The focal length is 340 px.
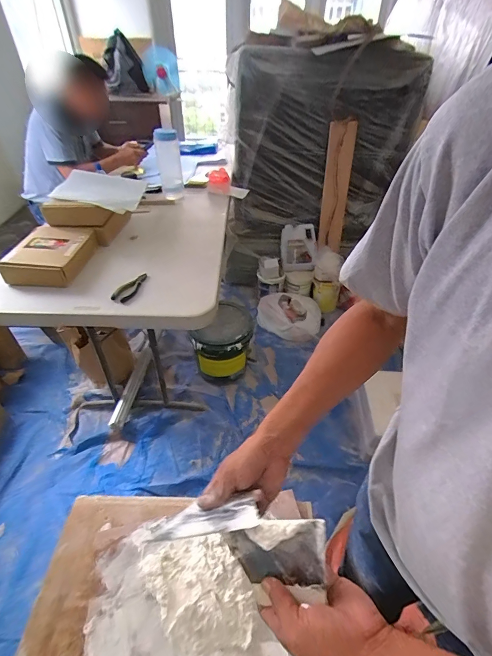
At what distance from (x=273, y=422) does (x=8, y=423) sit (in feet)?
5.173

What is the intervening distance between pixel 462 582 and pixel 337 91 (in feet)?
5.857

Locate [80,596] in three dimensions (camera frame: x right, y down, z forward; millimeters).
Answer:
(-291, 472, 602)

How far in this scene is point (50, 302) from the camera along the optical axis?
104.1cm

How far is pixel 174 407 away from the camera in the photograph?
158.9 centimetres

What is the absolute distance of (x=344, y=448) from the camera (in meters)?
1.462

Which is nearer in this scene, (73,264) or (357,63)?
(73,264)

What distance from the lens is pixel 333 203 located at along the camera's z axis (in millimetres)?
1945

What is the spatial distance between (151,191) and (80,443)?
1153mm

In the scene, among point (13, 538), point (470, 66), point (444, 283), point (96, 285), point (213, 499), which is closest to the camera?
point (444, 283)

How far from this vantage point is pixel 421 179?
0.896 ft

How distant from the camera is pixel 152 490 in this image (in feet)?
4.353

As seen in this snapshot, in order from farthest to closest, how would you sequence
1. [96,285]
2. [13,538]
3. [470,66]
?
[470,66] → [13,538] → [96,285]

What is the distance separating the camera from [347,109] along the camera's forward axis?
1663 millimetres

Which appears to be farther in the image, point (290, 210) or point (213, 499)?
point (290, 210)

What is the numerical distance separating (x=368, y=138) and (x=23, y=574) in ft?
7.767

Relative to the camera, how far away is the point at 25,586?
1105mm

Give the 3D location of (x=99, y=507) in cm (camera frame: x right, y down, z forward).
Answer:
(-30.6, 37.4, 71.4)

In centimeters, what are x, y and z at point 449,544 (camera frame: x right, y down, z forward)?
(17.6, 18.8, 29.7)

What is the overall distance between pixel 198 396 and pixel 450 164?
60.83 inches

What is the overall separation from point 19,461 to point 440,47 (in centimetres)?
297.5

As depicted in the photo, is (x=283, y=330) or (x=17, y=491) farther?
(x=283, y=330)

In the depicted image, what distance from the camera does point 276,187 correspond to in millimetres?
1873
